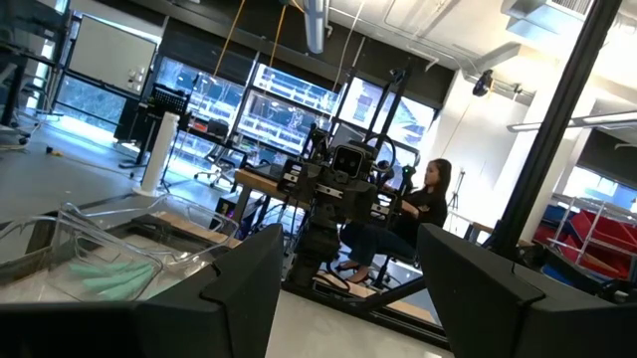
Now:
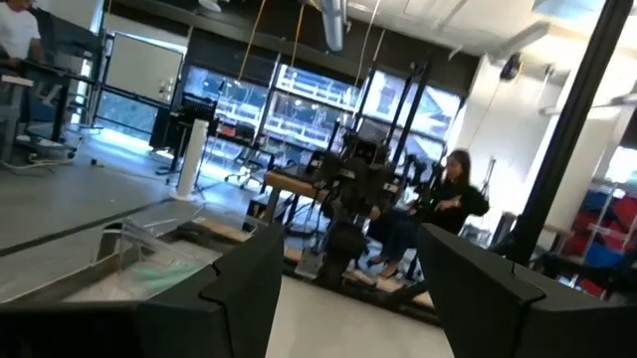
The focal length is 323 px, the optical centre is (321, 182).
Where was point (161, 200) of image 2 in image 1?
[123, 195]
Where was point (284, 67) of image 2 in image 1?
[262, 66]
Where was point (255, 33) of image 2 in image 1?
[234, 29]
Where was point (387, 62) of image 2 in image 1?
[366, 69]
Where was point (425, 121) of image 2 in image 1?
[399, 131]
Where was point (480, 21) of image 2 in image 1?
[456, 36]
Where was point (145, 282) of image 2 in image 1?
[84, 281]
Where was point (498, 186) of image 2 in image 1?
[466, 197]
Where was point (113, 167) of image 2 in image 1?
[72, 157]
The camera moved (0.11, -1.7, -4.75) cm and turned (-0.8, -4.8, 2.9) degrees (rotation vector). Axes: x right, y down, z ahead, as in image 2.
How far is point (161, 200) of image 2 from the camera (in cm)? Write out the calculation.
In image 1: (123, 195)
Lens distortion: small
Corrected for the turn = (123, 195) rotated by (0.8, 4.8, -2.9) degrees = (159, 199)
Shift in x = 159 - 161 = -2 px, too small to triangulate
Depth ≈ 324.4 cm
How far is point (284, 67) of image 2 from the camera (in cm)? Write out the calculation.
In image 1: (262, 66)
Lens distortion: small
Corrected for the turn = (262, 66) rotated by (0.8, 4.8, -2.9) degrees = (284, 65)
Shift in y = 65 - 67 = -2 px, too small to triangulate
Depth ≈ 449.3 cm
